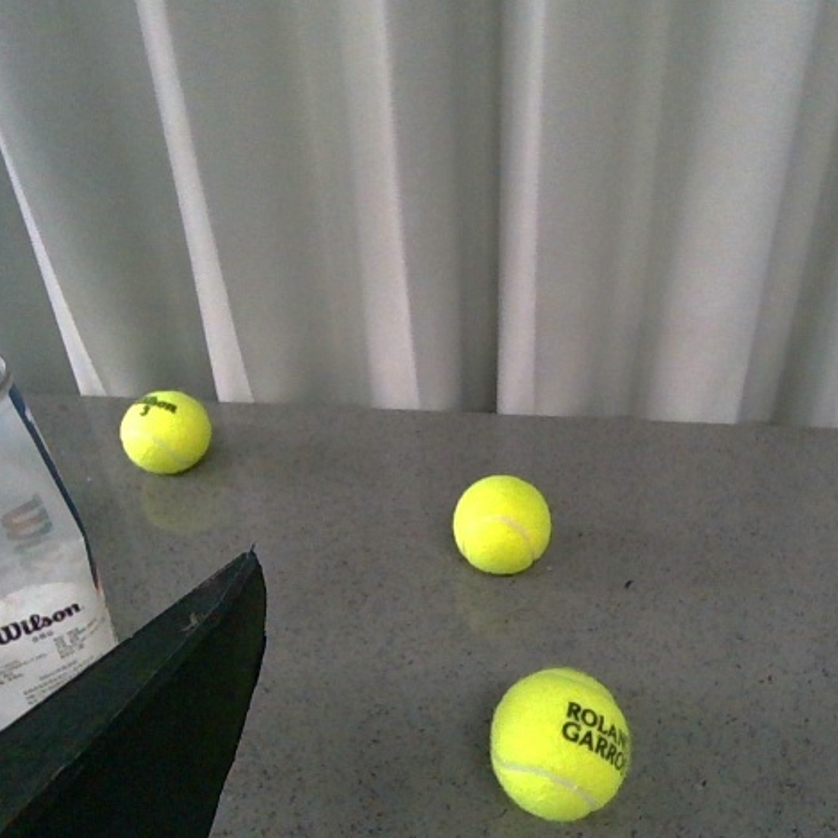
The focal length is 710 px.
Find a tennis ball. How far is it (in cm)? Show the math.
Position in the image: (560, 735)
Opposite edges: (498, 775), (621, 713)
Apparent size = sqrt((621 - 498)^2 + (775 - 713)^2) = 138 px
Physical size: about 6.5 cm
Depth = focal length * physical size / apparent size = 710 * 6.5 / 138 = 33.4 cm
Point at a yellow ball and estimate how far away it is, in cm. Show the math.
Position in the image: (163, 431)
Opposite edges: (165, 392), (165, 472)
Apparent size = 472 - 392 = 80 px
Physical size: about 6.6 cm
Depth = focal length * physical size / apparent size = 710 * 6.6 / 80 = 58.6 cm
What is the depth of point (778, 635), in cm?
45.1
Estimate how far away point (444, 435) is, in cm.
65.8
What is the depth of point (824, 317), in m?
0.662
